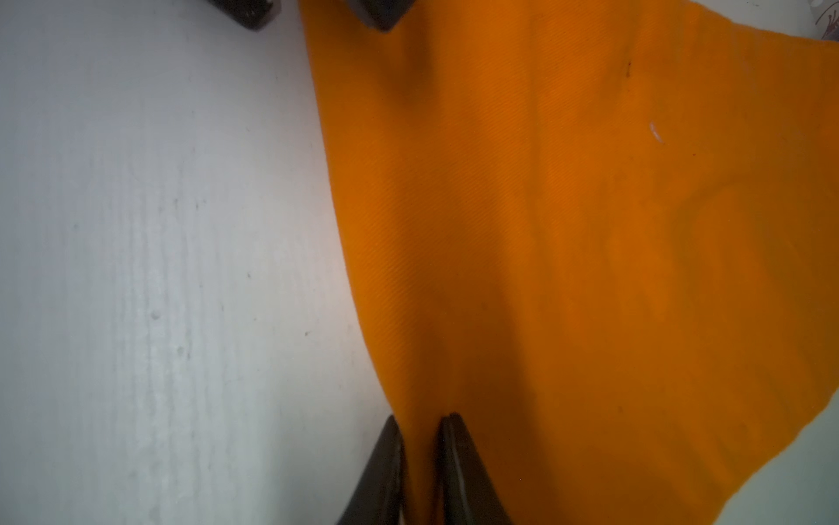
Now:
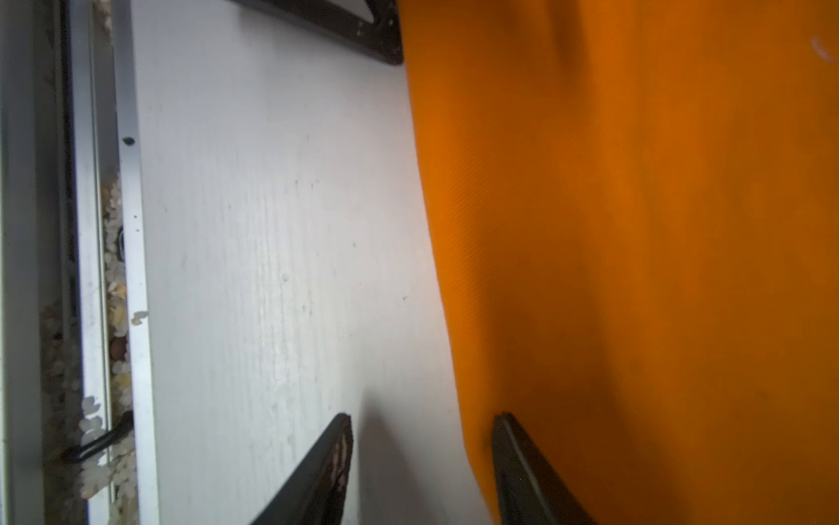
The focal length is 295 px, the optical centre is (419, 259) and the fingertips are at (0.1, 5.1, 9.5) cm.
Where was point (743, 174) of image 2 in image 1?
[608, 223]
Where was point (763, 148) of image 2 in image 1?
[622, 203]
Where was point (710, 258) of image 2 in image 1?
[583, 293]
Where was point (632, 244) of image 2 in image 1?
[524, 280]
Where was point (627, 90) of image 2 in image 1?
[524, 144]
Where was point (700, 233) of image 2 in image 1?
[576, 272]
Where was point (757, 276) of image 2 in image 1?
[616, 307]
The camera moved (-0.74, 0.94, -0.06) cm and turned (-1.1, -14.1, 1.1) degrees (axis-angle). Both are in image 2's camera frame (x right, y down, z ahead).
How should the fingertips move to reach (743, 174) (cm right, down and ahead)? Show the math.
Match in image 1: (608, 223)
Lens distortion: small, but non-square pixels can throw off triangulation
Depth ≈ 11.1 cm
Right of the camera ≈ 12.3 cm
Down from the camera ≈ -3.0 cm
Offset = (right, down, depth) - fingertips = (12.3, -3.0, 11.1) - (0.1, 5.1, 9.5) = (12.2, -8.1, 1.6) cm
Between the fingers? no
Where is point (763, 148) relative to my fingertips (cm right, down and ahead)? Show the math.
Match in image 1: (622, 203)
Lens distortion: small, but non-square pixels can throw off triangulation
Depth ≈ 11.0 cm
Right of the camera ≈ 12.9 cm
Down from the camera ≈ -3.9 cm
Offset = (right, down, depth) - fingertips = (12.9, -3.9, 11.0) - (0.1, 5.1, 9.5) = (12.8, -9.0, 1.5) cm
Between the fingers? no
